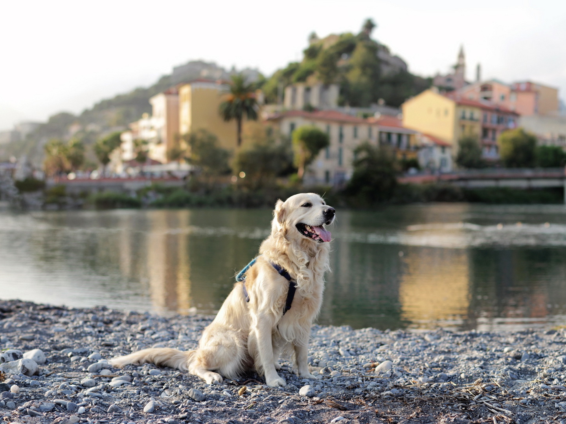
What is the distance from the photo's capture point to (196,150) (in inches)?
2326

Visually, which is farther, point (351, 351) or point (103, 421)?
point (351, 351)

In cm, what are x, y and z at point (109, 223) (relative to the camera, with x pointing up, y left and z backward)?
(-77, 1158, -3690)

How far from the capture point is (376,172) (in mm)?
56495

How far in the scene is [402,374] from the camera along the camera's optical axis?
5270 mm

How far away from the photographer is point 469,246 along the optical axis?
24.9 m

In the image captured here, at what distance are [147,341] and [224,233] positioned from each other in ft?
76.0

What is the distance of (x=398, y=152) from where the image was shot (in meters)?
77.1

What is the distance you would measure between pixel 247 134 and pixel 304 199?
54514mm

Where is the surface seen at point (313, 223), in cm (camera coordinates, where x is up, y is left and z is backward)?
(-10, -26, -459)

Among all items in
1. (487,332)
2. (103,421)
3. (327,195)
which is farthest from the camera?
(327,195)

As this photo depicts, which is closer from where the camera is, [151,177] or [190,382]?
[190,382]

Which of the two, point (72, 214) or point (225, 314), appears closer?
point (225, 314)

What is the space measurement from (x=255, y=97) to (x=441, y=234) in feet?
153

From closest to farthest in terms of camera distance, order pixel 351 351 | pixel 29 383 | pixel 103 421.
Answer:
pixel 103 421 < pixel 29 383 < pixel 351 351

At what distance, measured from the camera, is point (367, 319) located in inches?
438

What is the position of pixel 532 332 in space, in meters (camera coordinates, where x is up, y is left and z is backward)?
(-1.86, -3.83, -8.27)

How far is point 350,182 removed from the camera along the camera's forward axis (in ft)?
189

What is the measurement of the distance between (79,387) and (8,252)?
1906cm

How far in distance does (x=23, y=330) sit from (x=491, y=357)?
228 inches

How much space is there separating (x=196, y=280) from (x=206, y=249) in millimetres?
7481

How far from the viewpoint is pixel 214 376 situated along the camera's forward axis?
482 centimetres

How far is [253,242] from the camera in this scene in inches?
1016
